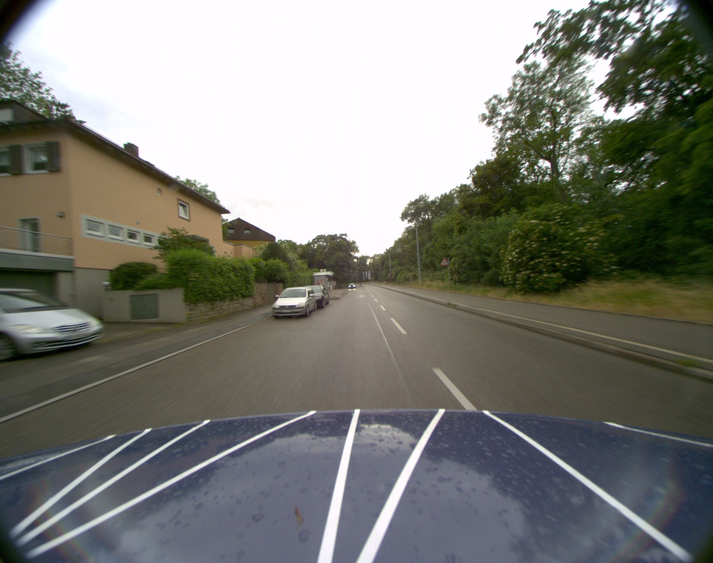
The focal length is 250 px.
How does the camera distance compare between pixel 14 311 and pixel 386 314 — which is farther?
pixel 386 314

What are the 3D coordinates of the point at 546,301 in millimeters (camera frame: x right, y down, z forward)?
(9072, 808, 12030)

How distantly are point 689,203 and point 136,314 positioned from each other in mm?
23915

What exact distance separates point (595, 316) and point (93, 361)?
13945mm

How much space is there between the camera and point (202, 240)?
1793cm

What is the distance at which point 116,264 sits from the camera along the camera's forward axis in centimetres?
1276

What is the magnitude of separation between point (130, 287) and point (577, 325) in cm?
1672

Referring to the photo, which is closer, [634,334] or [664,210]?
[634,334]

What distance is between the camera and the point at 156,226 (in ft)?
50.5

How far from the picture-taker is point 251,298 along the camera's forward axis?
54.6ft

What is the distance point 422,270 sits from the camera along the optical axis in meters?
43.6

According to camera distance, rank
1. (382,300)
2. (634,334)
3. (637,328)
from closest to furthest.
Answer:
(634,334)
(637,328)
(382,300)

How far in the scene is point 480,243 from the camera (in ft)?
64.9

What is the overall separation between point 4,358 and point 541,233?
18.9 metres

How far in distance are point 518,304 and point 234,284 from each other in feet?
48.6

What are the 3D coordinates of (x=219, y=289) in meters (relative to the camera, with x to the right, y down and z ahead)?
(-7.16, 0.28, 12.96)

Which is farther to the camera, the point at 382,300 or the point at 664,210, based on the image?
the point at 382,300

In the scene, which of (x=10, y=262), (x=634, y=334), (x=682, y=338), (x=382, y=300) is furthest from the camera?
(x=382, y=300)

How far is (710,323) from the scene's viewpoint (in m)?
5.74

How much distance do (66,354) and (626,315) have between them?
15.7m

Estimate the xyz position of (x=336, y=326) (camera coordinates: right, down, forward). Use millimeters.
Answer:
(-806, 1617, 9545)

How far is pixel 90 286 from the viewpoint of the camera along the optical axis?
11510mm

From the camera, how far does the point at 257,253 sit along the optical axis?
28.5 m
